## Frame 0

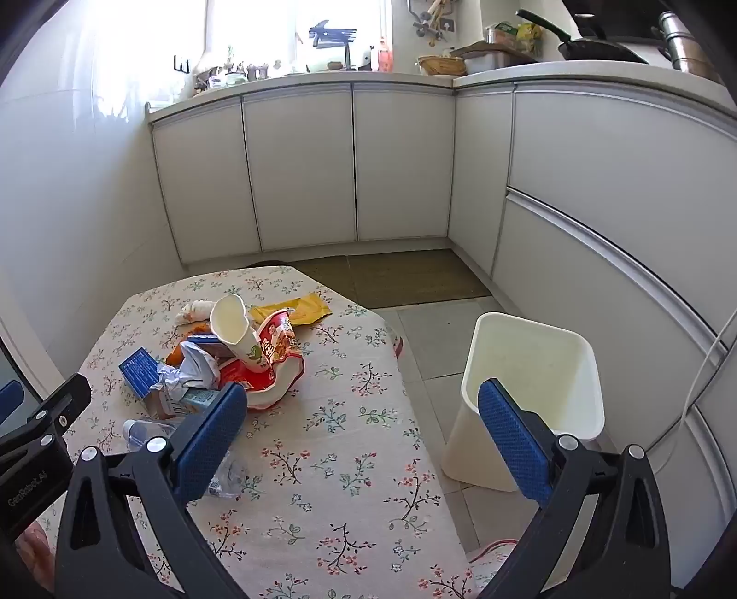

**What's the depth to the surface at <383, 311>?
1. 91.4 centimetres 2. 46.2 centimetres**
1.

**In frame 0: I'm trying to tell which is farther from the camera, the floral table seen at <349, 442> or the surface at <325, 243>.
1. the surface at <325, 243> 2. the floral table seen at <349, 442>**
1.

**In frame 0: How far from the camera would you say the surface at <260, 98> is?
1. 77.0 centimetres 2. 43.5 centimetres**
1.

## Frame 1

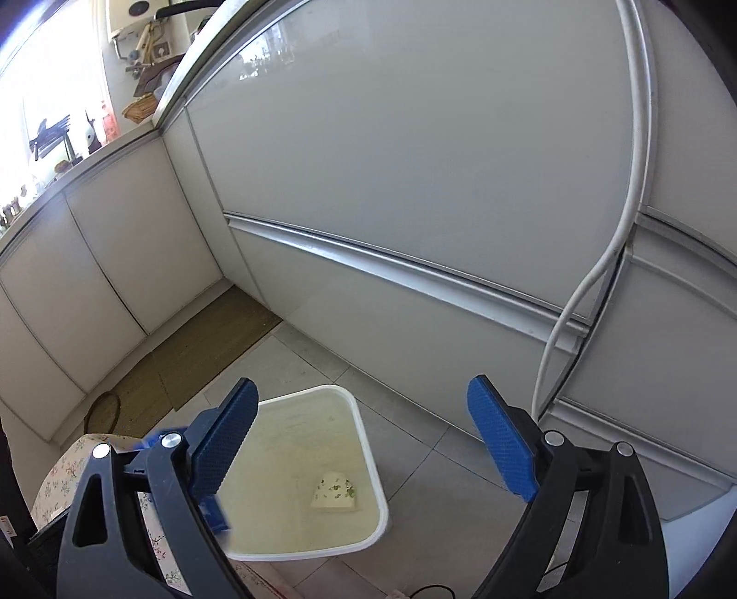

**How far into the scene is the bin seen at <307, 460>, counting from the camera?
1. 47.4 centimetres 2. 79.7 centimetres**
1.

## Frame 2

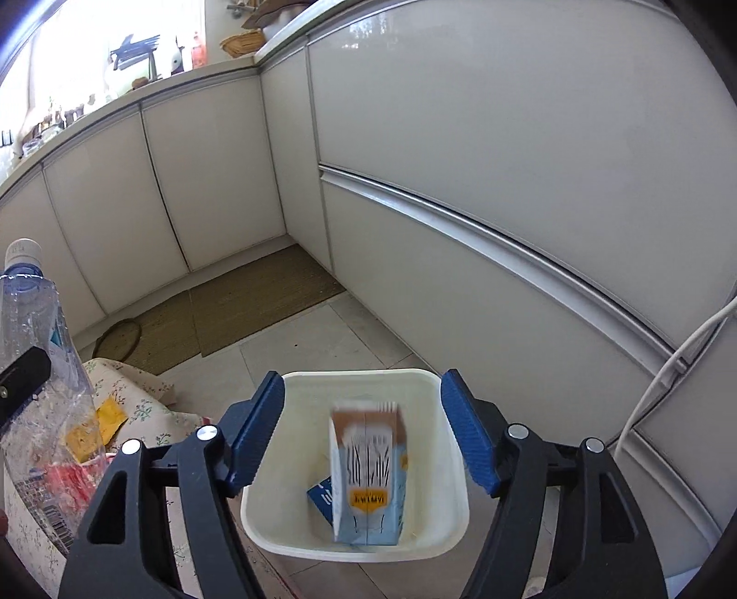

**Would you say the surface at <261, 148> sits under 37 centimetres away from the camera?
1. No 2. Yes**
1.

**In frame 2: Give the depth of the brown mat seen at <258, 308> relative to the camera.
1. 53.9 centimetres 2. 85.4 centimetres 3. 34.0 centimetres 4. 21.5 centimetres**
2.

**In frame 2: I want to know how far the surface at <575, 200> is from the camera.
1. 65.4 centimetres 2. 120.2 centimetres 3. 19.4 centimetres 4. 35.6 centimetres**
3.

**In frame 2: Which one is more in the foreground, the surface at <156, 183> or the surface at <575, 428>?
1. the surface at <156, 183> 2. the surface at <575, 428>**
2.

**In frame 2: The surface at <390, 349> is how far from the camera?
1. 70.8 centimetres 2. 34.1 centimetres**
1.

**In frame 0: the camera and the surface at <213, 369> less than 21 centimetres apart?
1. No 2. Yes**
1.

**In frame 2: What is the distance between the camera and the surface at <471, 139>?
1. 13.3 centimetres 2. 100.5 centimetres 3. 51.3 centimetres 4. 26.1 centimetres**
4.

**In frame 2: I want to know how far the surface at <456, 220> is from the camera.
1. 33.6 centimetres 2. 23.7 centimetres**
1.

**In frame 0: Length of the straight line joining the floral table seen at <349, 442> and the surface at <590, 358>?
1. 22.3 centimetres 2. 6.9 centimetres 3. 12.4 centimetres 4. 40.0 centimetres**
4.

